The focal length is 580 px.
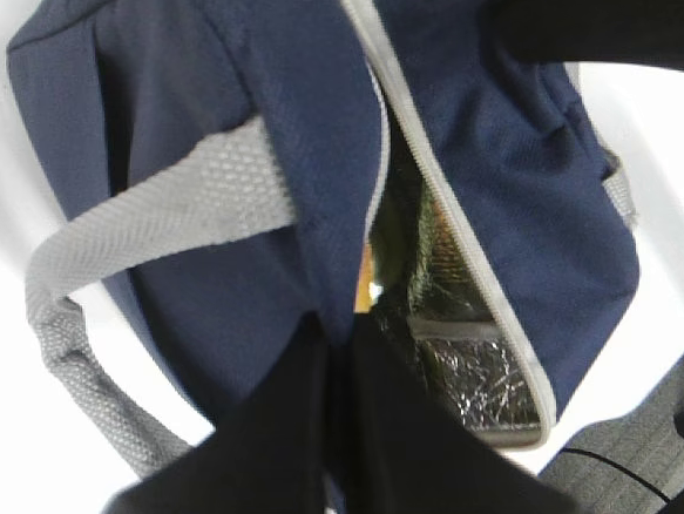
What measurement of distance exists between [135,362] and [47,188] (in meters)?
0.097

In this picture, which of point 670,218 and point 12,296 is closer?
point 12,296

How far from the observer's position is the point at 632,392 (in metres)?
0.409

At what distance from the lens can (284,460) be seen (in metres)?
0.067

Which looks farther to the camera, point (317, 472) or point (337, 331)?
point (337, 331)

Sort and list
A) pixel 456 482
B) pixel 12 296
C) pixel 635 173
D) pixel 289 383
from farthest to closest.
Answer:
pixel 635 173 → pixel 12 296 → pixel 289 383 → pixel 456 482

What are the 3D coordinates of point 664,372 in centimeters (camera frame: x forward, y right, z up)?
(41.9, 22.7, -8.1)

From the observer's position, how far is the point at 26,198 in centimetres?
28.1

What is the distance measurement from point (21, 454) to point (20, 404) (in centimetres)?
2.4

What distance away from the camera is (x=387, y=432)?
0.076m

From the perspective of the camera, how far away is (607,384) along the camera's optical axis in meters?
0.401

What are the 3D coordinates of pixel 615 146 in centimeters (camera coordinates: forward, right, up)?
(40.3, 18.9, 7.7)

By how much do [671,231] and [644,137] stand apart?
0.230ft

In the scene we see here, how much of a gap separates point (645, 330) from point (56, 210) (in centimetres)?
38.3

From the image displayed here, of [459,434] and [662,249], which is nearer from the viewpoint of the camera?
[459,434]

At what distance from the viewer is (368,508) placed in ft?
0.235

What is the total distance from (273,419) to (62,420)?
0.254 metres

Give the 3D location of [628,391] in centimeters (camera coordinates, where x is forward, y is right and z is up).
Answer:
(40.8, 19.6, -9.2)

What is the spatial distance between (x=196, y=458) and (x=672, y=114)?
0.453 metres

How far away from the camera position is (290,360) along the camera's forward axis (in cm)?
9.5

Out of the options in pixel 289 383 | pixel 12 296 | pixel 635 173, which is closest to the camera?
pixel 289 383

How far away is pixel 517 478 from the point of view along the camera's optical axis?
66mm

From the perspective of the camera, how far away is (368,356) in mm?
98
